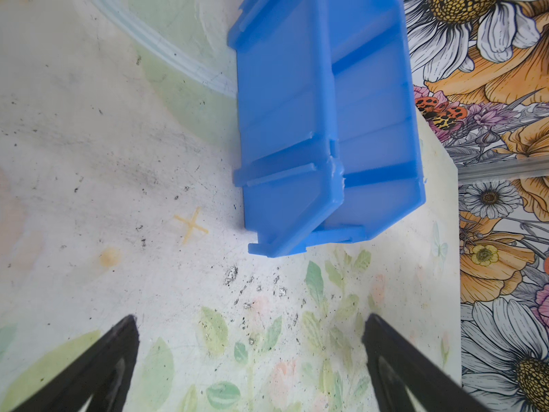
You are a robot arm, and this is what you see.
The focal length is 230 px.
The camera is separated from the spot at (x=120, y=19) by 16.7cm.
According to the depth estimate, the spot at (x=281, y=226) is 18.3cm from the camera.
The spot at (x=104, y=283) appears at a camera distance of 15.1cm.
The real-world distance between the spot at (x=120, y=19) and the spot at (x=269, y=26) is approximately 12.0cm.
